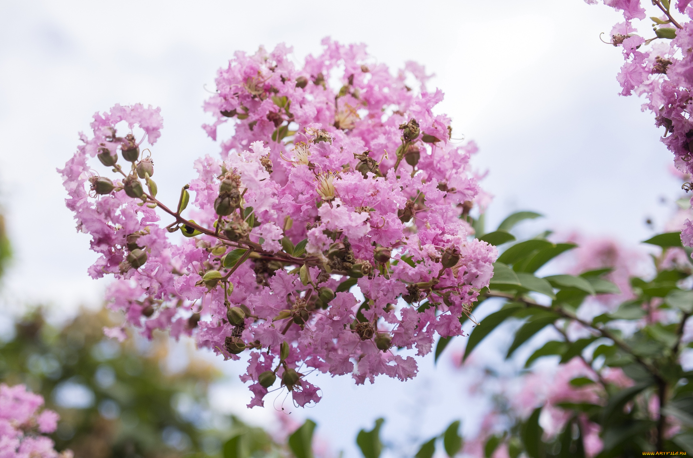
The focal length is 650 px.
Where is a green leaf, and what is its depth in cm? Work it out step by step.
Location: (489, 326)
Edge pixels: (462, 358), (515, 302)
Size in pixels = √((515 − 462)² + (358 − 302)²) = 77 px
True size ≈ 4.0 cm
Distance = focal length × true size ÷ size in pixels = 650 × 4.0 ÷ 77 = 33.8 cm
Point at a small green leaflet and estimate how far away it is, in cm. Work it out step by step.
Location: (517, 220)
Edge pixels: (498, 226), (542, 215)
Size in pixels = √((542 − 498)² + (226 − 215)²) = 45 px
True size ≈ 2.6 cm
Distance = focal length × true size ÷ size in pixels = 650 × 2.6 ÷ 45 = 37.6 cm
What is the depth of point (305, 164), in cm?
26.5
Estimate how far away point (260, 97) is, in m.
0.31
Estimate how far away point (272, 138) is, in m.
0.31
